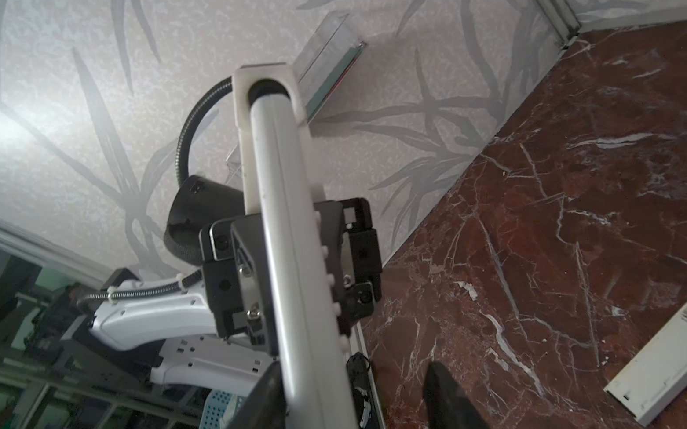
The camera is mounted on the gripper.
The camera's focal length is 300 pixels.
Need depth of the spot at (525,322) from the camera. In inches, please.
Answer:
15.0 in
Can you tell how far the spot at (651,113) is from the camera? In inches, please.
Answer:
14.8 in
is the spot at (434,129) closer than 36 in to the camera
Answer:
Yep
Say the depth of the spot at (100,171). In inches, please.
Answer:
24.7 in
